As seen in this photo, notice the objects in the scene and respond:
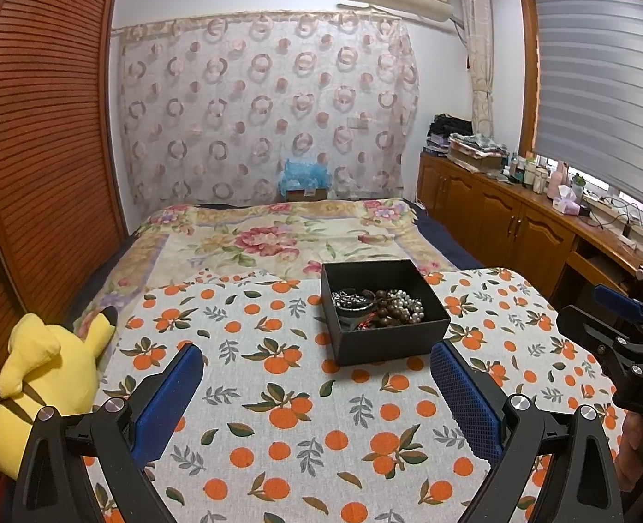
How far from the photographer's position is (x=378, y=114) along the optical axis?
75.94 inches

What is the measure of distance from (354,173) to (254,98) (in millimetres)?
958

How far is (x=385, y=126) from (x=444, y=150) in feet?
1.620

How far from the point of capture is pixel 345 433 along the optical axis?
22.9 cm

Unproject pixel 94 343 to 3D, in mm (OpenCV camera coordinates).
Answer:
(-526, 189, 483)

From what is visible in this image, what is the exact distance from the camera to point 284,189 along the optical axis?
2.019 m

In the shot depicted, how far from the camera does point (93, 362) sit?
1.457 feet

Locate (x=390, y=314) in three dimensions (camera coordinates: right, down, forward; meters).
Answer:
(0.087, 0.067, 0.347)

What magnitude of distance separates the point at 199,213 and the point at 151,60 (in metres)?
1.365

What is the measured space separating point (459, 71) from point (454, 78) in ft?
0.304

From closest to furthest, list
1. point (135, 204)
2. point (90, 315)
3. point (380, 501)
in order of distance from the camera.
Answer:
point (380, 501)
point (90, 315)
point (135, 204)

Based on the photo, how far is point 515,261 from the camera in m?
1.301

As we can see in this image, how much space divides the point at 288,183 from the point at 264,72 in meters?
0.861

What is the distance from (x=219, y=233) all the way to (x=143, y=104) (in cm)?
136.8

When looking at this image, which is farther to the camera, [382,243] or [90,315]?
[382,243]

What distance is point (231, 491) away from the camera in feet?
0.555

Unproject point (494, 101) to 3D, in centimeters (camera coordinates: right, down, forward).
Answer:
(134.7, -124.4, 165.0)

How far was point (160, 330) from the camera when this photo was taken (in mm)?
321

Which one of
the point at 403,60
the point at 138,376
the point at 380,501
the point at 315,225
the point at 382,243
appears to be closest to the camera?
the point at 380,501

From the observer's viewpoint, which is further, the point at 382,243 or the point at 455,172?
the point at 455,172

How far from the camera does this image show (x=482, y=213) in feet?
5.098

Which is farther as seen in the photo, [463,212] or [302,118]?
[302,118]

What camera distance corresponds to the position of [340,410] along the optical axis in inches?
9.86
